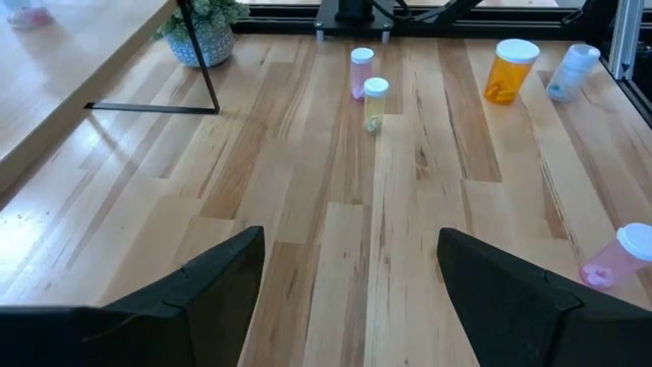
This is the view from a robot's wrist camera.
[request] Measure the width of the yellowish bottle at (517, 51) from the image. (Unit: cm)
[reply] 4.0 cm
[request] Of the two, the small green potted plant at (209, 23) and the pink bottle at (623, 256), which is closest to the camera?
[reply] The pink bottle
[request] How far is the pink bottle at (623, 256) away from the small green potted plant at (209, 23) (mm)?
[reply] 494 mm
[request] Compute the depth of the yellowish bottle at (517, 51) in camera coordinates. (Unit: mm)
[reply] 375 mm
